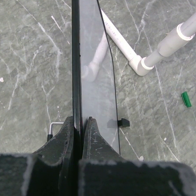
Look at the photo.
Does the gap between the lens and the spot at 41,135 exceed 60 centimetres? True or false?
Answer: false
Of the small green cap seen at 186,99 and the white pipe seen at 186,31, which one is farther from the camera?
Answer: The small green cap.
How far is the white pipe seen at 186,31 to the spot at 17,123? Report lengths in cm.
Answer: It's about 36.0 centimetres.
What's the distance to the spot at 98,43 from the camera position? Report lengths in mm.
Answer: I'd estimate 220 millimetres.
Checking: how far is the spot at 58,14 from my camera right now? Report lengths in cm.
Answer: Depth: 48.5 centimetres.
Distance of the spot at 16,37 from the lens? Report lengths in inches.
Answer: The spot at 16,37 sits about 17.2 inches away.
